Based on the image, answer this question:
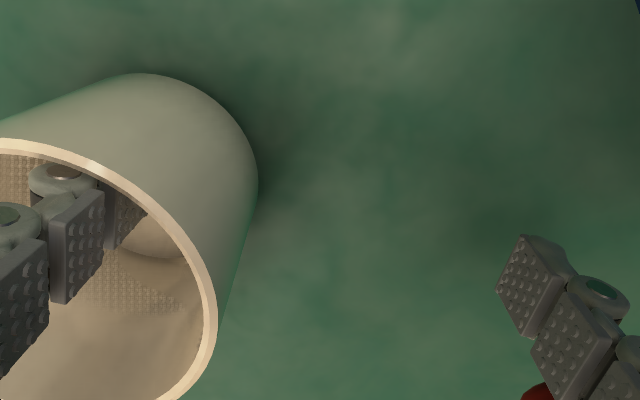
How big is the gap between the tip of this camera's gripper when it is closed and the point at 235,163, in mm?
49

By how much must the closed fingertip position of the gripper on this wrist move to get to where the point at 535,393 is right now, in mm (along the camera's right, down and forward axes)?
(59, 49, -13)

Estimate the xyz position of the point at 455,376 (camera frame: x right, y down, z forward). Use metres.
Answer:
(0.076, 0.099, 0.262)

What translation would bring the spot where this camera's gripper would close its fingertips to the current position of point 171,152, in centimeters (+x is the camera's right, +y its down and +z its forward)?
(-4.8, -2.1, -1.2)

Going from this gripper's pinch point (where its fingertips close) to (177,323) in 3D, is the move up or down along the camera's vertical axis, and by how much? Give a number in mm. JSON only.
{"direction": "down", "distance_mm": 40}

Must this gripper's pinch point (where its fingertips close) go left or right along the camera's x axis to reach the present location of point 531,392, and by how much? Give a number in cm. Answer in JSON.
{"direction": "right", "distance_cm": 5.8}

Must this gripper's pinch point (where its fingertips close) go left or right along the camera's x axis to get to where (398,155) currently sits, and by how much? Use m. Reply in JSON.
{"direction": "right", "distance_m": 0.031}

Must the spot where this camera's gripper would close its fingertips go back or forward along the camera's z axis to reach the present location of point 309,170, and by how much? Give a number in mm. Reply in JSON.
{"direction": "forward", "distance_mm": 63}

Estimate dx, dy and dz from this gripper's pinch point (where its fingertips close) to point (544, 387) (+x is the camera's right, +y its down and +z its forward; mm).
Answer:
(61, 47, -12)

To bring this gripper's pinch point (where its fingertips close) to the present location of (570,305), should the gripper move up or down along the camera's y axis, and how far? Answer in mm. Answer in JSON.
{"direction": "down", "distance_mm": 19}

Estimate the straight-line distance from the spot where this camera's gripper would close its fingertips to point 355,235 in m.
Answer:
0.078

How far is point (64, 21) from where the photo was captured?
7.44 inches

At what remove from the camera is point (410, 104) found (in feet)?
0.650

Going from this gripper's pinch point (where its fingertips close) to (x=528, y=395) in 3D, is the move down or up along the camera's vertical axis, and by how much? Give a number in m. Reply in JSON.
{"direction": "down", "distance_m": 0.050}

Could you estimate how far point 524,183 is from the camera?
21.1 centimetres

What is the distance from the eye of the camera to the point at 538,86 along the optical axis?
0.193 meters

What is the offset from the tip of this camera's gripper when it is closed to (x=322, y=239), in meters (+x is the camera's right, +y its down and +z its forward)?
(-0.003, 0.012, 0.078)
